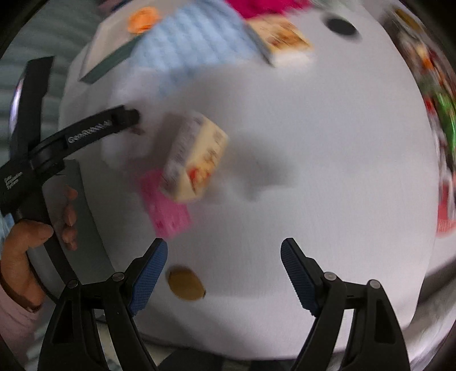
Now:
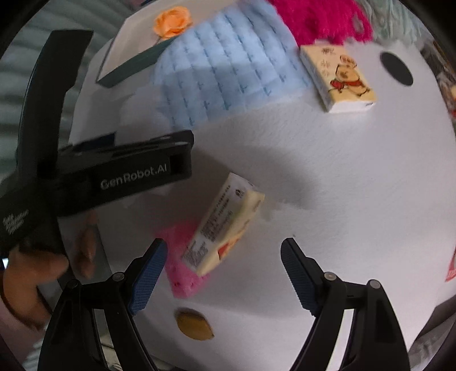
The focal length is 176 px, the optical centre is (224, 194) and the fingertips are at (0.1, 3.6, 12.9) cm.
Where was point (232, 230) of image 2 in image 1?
[197, 154]
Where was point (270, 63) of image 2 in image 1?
[223, 39]
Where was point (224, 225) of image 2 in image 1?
[190, 149]
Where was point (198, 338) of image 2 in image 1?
[190, 297]
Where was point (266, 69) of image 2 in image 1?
[219, 43]
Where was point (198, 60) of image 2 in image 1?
[164, 46]
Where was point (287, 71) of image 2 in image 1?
[238, 43]
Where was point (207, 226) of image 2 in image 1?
[175, 152]
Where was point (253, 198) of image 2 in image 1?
[211, 127]
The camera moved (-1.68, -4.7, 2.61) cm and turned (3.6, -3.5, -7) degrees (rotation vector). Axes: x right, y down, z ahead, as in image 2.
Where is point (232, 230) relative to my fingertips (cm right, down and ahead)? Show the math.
Match in image 1: (197, 154)
Lens distortion: small
With the camera's turn undone = (197, 154) rotated by (-3.6, 3.5, 7) degrees = (212, 163)
Parallax in y = 163 − 230 = -67 px
Pixels from centre = 163 − 194 = -31 px
Depth = (focal length × move down − pixels from centre × move ahead) / parallax = (176 × (-4.7) − (-31) × 2.61) / (-67) = (-827.2 − (-80.91)) / (-67) = -746.29 / (-67) = 11.1 cm
Right of the camera = (x − centre x) × depth / focal length = (232 − 224) × 11.1 / 176 = 0.5 cm
Down from the camera = (y − centre y) × depth / focal length = (230 − 194) × 11.1 / 176 = 2.3 cm
From the fingertips = (right, down, depth) − fingertips = (0.5, 2.3, 11.1) − (0.1, 3.6, 12.9) = (0.4, -1.3, -1.8) cm
Would the fingertips close on that exact spot? maybe
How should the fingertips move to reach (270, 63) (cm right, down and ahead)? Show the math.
Match in image 1: (223, 39)
Lens distortion: too large to triangulate
Estimated depth ≈ 14.5 cm
Right of the camera ≈ 5.0 cm
Down from the camera ≈ -14.0 cm
From the fingertips = (right, down, depth) − fingertips = (5.0, -14.0, 14.5) − (0.1, 3.6, 12.9) = (4.9, -17.6, 1.6) cm
Would the fingertips close on that exact spot? no
